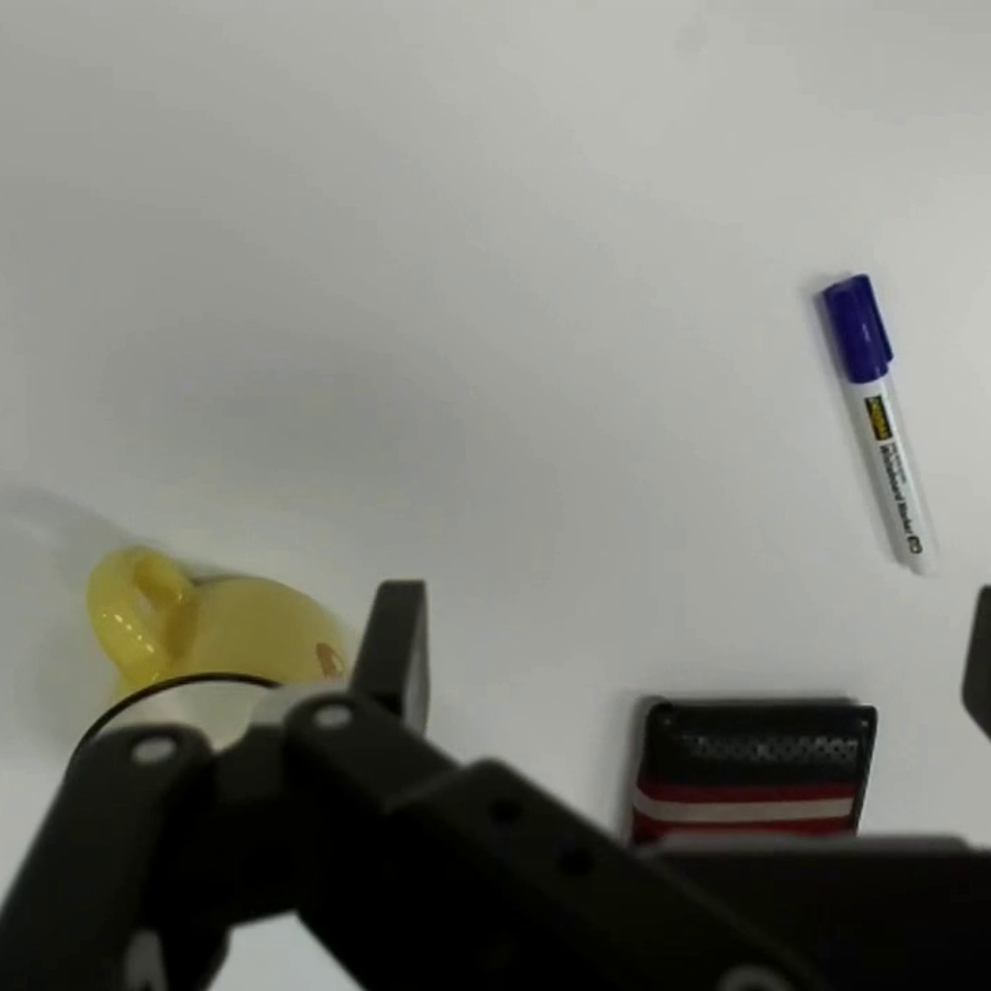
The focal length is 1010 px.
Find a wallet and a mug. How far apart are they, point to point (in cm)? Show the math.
Wallet: pixel (750, 749), depth ≈ 43.8 cm
Mug: pixel (255, 625), depth ≈ 35.3 cm
Difference in the image plane ≈ 20.3 cm
Depth difference = 43.8 − 35.3 = 8.5 cm
Distance = √(difference in the image plane² + depth difference²) = √(20.3² + 8.5²) = 22.0 cm
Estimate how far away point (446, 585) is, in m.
0.409
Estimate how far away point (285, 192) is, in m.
0.345
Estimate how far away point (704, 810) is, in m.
0.438
